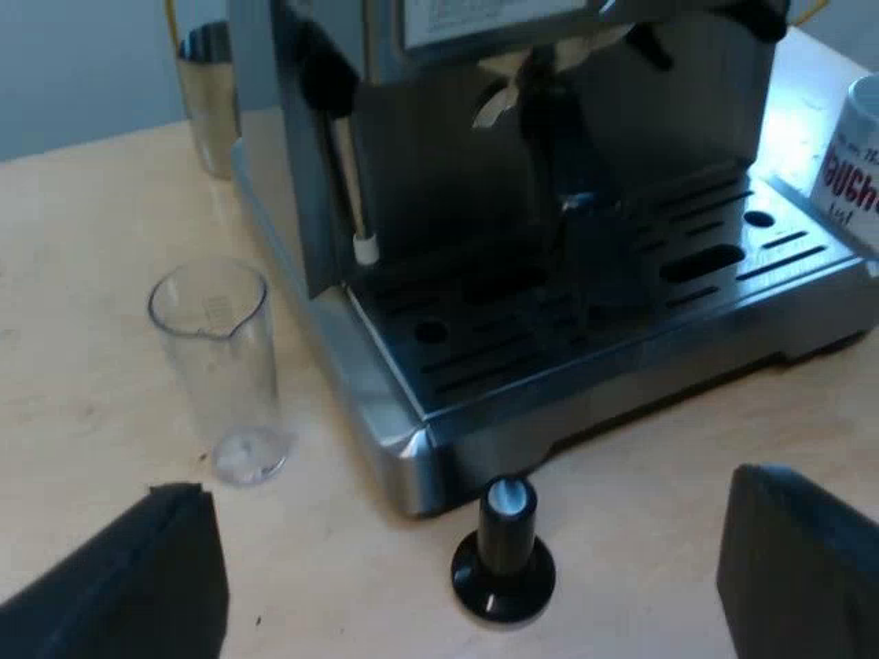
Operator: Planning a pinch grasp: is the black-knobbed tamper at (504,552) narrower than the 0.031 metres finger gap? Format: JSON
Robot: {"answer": false}
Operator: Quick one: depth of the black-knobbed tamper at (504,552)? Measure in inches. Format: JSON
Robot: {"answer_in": 14.3}
